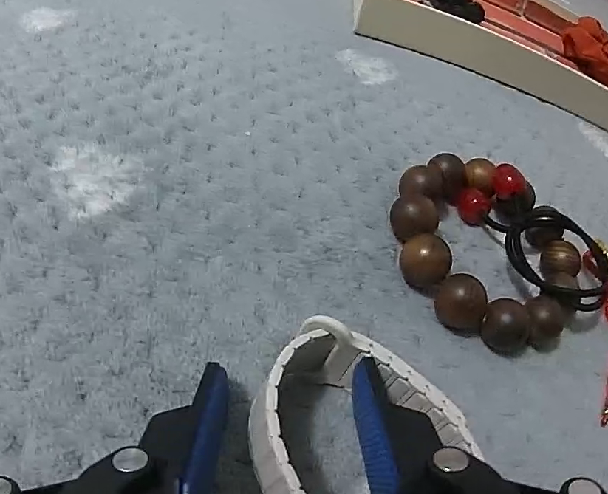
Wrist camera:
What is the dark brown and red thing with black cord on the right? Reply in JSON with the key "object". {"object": "beaded bracelet"}
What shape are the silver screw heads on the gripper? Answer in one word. Round
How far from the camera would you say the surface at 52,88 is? 18 centimetres
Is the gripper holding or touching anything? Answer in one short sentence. One side of a white link band is between its fingers, but it isn't clear that they are gripping it.
